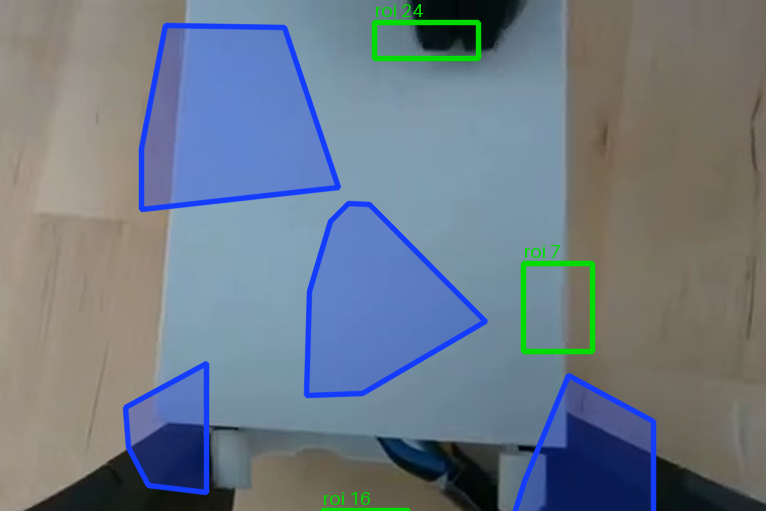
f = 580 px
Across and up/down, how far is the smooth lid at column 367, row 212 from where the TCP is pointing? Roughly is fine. Translate 0 centimetres to the left and 4 centimetres up.
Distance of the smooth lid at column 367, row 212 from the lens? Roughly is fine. Approximately 8 centimetres.
